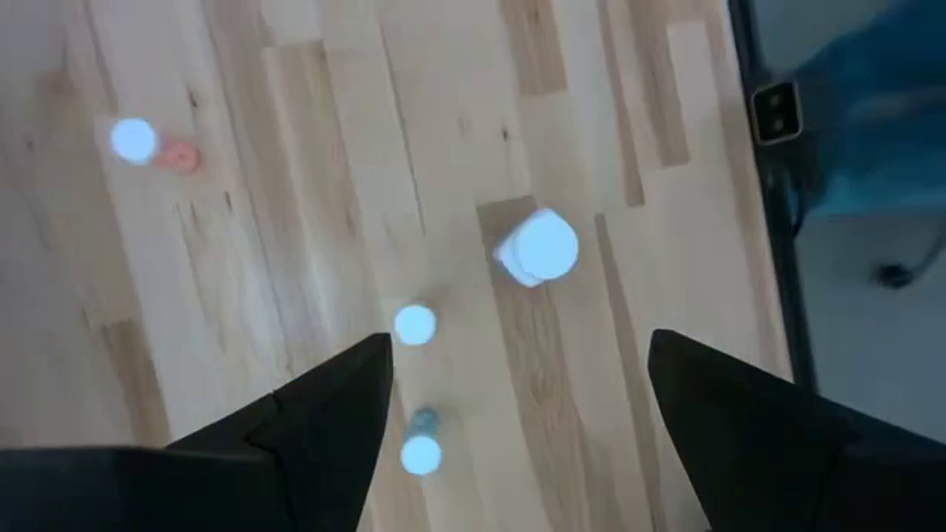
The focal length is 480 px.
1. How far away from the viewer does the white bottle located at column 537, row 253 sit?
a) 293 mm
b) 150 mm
a
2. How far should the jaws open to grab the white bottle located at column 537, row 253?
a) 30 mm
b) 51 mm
b
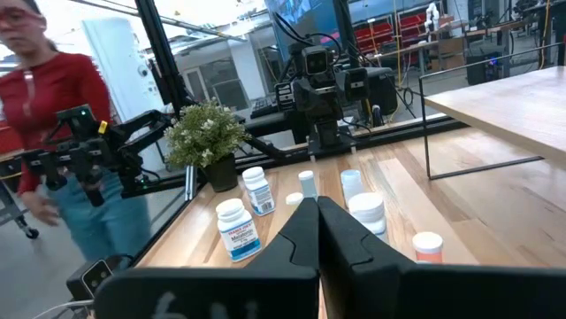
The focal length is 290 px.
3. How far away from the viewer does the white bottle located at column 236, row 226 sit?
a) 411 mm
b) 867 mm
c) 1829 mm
a
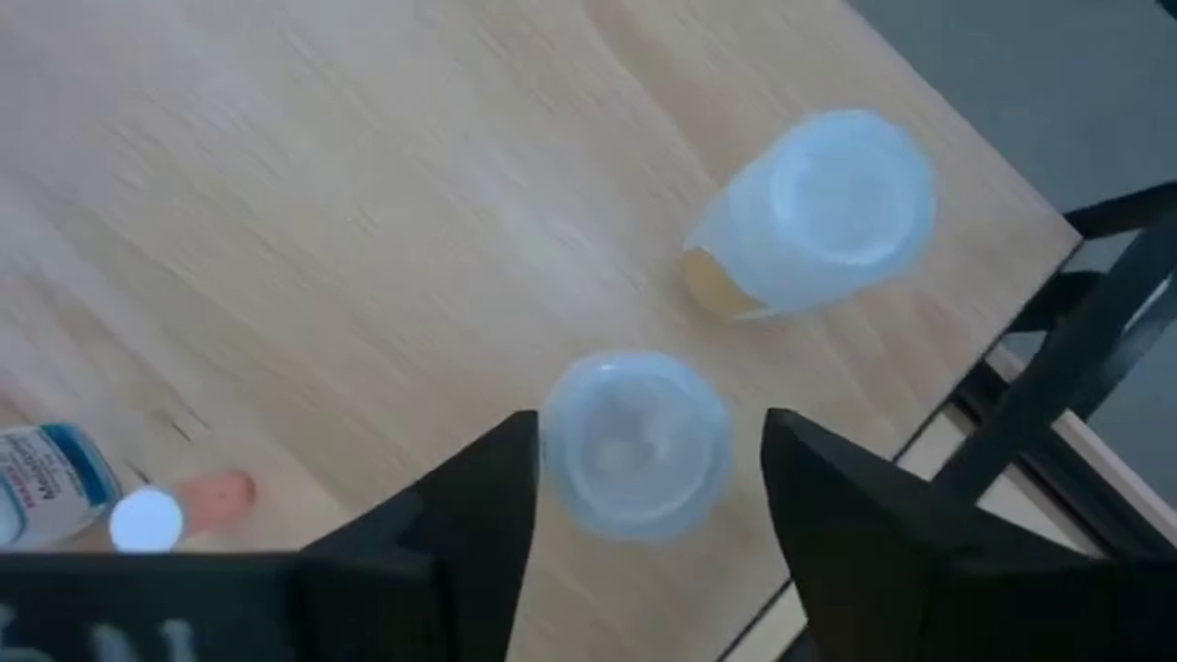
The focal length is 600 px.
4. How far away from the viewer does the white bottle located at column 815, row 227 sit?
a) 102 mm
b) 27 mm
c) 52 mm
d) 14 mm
a
